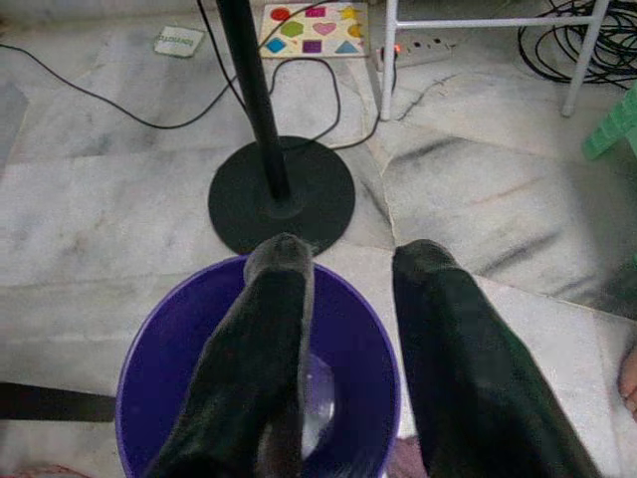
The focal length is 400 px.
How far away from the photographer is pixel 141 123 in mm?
887

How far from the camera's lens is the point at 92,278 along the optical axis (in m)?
0.748

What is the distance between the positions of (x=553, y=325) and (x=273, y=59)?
81.0cm

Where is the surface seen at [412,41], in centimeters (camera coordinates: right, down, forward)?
(22.0, -46.0, 94.3)

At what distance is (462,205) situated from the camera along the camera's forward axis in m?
0.778

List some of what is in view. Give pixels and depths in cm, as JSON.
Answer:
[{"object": "purple bin", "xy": [150, 359], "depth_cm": 41.2}]

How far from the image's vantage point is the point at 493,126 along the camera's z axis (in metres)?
0.850

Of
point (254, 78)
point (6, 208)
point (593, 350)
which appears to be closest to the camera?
point (254, 78)

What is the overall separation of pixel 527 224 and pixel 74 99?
1.014 meters

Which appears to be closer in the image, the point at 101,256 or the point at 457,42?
the point at 101,256

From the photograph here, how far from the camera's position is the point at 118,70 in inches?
37.58

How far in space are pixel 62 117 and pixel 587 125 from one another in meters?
1.148

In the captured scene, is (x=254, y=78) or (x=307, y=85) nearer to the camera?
(x=254, y=78)

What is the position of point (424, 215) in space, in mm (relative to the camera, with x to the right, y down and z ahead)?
(202, -41, 771)

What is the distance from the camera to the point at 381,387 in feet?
1.370

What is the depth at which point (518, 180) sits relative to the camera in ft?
2.624

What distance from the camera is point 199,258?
2.476 ft

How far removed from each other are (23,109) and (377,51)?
32.51 inches
